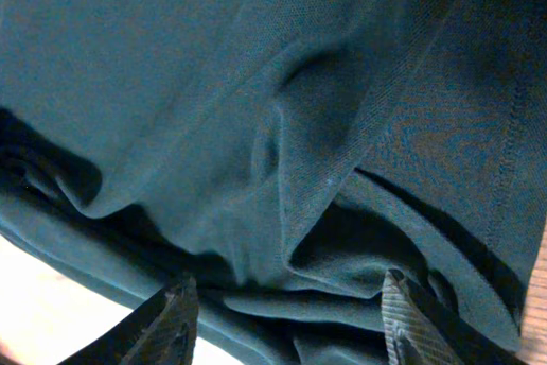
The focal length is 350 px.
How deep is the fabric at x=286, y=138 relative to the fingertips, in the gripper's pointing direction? Around 6.3 cm.
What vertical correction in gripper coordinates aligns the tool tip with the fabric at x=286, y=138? 2.5 cm up.
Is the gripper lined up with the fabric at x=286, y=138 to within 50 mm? Yes.
